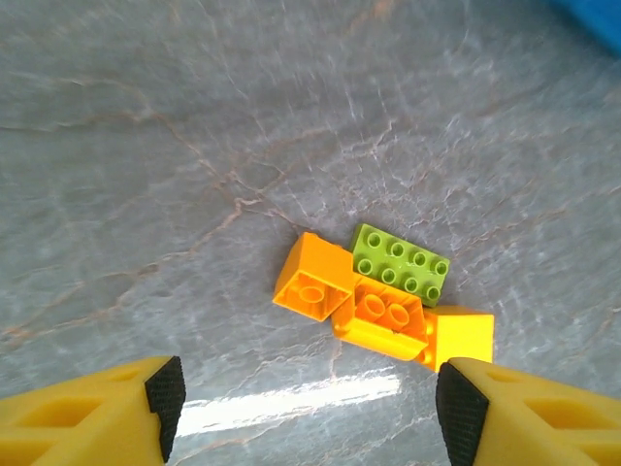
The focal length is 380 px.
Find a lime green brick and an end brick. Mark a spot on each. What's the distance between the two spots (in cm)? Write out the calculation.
Lime green brick: at (401, 264), depth ≈ 22.6 cm
End brick: at (312, 277), depth ≈ 18.9 cm
Difference in the image plane ≈ 5.3 cm
Depth difference = 22.6 − 18.9 = 3.7 cm
Total distance = √(difference in the image plane² + depth difference²) = √(5.3² + 3.7²) = 6.5 cm
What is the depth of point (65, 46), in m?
0.19
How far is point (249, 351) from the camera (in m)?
0.21
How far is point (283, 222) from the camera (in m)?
0.22
